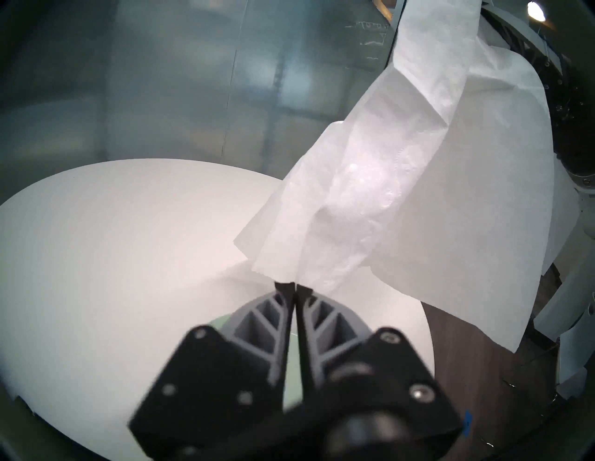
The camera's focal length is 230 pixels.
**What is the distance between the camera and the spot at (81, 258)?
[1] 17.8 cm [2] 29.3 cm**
2

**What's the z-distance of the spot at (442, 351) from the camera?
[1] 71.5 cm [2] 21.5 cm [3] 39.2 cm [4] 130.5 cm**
4

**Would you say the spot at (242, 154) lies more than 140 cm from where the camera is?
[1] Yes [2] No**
2

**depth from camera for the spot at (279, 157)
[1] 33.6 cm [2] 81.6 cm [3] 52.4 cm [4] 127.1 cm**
4

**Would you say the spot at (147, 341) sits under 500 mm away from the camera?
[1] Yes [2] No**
1

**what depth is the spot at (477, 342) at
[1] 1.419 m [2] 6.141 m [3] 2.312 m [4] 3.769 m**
1

